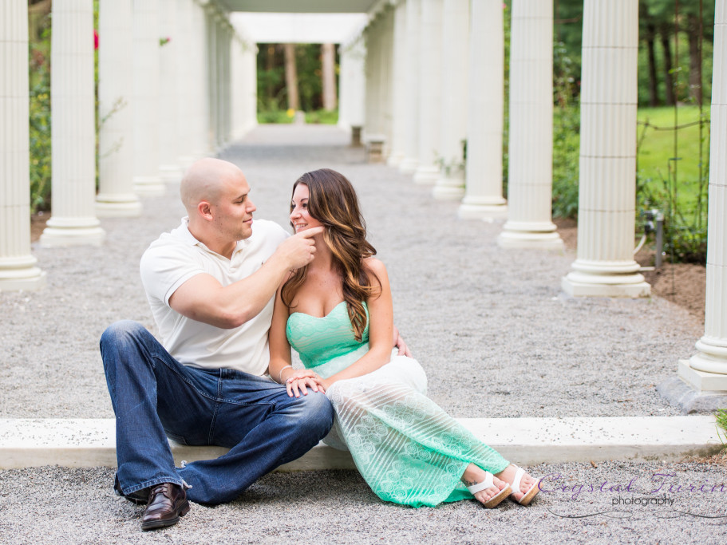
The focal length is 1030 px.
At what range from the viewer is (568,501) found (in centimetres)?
448

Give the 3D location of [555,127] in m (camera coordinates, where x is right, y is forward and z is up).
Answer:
(3.08, 16.48, 2.33)

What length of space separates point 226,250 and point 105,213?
11.1 m

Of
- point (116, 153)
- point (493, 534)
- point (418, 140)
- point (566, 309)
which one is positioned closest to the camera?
point (493, 534)

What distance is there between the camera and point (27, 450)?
16.0 feet

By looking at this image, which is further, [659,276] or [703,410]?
[659,276]

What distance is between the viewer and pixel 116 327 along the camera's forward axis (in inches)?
169

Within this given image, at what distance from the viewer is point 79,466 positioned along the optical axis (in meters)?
4.89

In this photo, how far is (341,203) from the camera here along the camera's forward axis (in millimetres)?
4714

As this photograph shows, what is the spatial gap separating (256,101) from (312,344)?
199 ft

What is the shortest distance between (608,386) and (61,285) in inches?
231

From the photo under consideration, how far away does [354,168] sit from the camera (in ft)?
84.8

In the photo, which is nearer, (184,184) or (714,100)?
(184,184)

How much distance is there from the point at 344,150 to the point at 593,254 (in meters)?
24.1

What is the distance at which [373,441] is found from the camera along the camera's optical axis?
443 cm

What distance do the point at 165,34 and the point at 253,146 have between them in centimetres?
1334

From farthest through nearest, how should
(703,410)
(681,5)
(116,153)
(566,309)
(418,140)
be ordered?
(681,5) → (418,140) → (116,153) → (566,309) → (703,410)

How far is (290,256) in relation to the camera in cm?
450

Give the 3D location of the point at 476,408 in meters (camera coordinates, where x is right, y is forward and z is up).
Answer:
(0.66, 6.01, -0.79)

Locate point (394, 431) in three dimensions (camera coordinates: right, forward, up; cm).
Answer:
(13, 440, -68)

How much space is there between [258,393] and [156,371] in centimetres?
46

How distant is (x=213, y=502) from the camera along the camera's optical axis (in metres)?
4.40

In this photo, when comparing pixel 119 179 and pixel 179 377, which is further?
pixel 119 179
